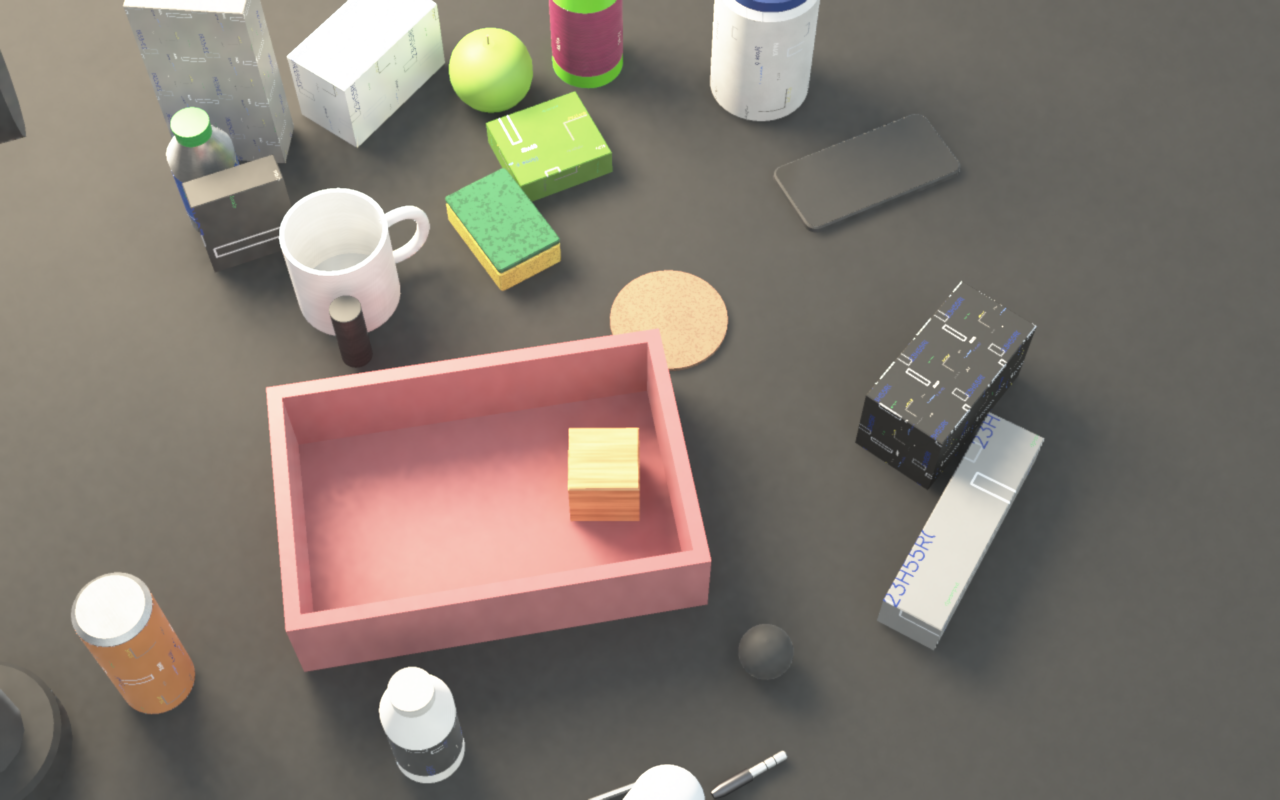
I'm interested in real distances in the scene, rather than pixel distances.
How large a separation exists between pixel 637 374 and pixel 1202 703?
0.486m

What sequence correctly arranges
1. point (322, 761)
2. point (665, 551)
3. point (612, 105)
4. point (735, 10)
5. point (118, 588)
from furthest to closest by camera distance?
point (612, 105) > point (735, 10) > point (665, 551) > point (322, 761) > point (118, 588)

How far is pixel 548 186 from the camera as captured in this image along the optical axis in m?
1.441

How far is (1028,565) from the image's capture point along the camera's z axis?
4.179 feet

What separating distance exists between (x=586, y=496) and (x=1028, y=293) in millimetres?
424

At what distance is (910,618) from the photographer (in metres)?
1.217

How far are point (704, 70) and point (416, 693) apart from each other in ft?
2.236

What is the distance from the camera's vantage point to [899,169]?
4.780 feet

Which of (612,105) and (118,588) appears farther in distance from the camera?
(612,105)

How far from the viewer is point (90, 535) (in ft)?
4.216

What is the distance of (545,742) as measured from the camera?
47.32 inches

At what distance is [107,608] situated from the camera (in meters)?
1.109

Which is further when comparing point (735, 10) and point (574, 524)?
point (735, 10)

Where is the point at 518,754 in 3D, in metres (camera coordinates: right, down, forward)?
(-0.086, 0.252, 1.197)

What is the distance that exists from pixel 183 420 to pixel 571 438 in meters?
0.319

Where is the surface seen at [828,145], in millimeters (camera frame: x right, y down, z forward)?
(166, -224, 1481)

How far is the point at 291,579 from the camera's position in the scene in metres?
1.185
